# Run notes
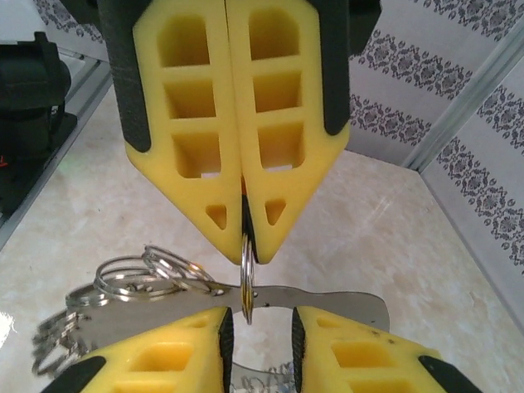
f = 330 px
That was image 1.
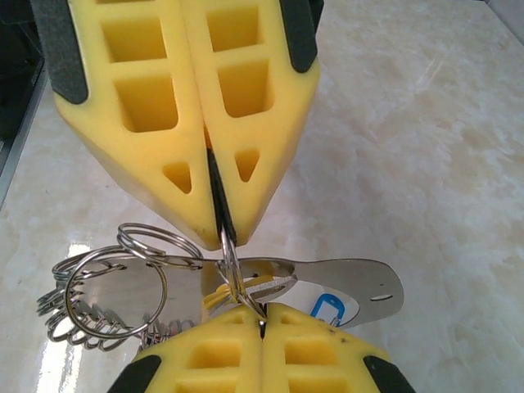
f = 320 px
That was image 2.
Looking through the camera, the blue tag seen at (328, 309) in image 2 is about 0.259 meters away.
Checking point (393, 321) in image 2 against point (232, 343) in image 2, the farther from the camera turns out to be point (393, 321) in image 2.
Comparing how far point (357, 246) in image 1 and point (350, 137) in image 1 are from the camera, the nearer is point (357, 246) in image 1.
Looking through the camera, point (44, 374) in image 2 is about 0.213 meters away.
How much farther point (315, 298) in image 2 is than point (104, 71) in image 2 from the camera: 0.205 meters.
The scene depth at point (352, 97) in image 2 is 0.407 meters.
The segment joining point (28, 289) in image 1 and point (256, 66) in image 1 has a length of 0.333 meters.
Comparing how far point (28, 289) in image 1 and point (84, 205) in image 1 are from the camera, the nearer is point (28, 289) in image 1.
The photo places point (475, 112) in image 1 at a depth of 0.726 meters.
